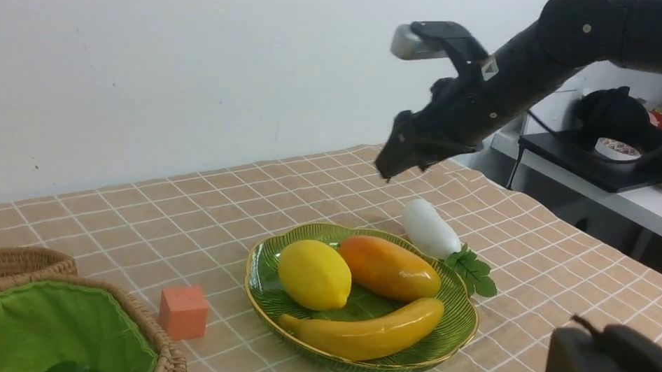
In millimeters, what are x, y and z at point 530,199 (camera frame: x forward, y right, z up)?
(1127, 357, -25)

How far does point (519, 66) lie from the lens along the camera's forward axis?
502mm

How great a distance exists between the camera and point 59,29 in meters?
0.71

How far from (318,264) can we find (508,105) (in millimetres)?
257

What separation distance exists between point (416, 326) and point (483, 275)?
0.573 feet

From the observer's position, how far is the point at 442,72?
3.946ft

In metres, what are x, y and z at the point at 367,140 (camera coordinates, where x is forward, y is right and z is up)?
(1.150, 0.066, 0.082)

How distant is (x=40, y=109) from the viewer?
2.413ft

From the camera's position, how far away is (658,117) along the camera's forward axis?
162.9 cm

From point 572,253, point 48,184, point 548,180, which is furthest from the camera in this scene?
point 548,180

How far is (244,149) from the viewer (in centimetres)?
97.1

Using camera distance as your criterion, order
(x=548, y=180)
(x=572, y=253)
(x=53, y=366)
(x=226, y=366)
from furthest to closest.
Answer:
(x=548, y=180), (x=572, y=253), (x=226, y=366), (x=53, y=366)

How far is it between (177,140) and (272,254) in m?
0.26

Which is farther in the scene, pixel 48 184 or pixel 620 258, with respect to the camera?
pixel 620 258

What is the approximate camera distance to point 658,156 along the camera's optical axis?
142.2 centimetres

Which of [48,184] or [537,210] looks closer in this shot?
[48,184]

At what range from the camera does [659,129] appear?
4.797 ft

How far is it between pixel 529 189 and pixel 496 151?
0.382ft

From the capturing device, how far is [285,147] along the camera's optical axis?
3.370ft

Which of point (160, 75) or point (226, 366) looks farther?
point (160, 75)

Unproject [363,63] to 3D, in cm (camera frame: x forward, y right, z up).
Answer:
(105.0, 5.4, 20.1)

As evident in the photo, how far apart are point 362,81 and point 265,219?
1.111 ft

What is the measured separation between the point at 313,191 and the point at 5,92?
0.43 metres
